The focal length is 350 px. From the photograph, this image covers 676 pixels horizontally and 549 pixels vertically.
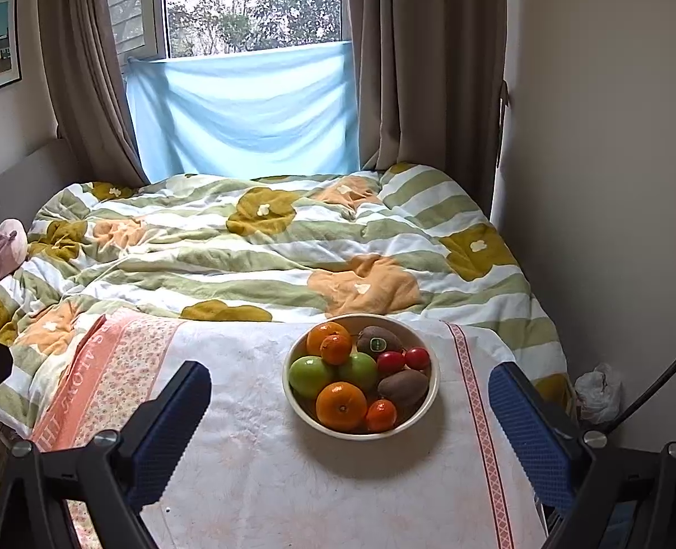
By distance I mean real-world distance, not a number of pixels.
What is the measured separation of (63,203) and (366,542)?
62.45 inches

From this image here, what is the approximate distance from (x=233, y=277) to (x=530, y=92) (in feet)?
3.937

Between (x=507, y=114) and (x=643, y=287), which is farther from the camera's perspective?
(x=507, y=114)

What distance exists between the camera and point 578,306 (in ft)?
2.771

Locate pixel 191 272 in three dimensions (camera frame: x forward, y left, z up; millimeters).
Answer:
(954, 433, 6)

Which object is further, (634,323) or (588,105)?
(588,105)

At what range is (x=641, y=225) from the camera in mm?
562

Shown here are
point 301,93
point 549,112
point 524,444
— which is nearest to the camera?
point 524,444

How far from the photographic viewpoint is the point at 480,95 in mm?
1196

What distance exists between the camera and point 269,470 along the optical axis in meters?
0.349

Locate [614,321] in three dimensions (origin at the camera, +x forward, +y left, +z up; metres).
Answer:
(0.668, -0.711, -0.125)

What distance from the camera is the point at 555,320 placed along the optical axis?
979 millimetres

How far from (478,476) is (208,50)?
1782mm

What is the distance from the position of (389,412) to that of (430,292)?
20.30 inches

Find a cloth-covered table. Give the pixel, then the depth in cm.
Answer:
[336, 514], 30.5 cm

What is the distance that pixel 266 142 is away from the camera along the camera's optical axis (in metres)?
1.539

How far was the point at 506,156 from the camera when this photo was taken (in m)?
1.260

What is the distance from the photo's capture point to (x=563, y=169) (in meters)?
0.877
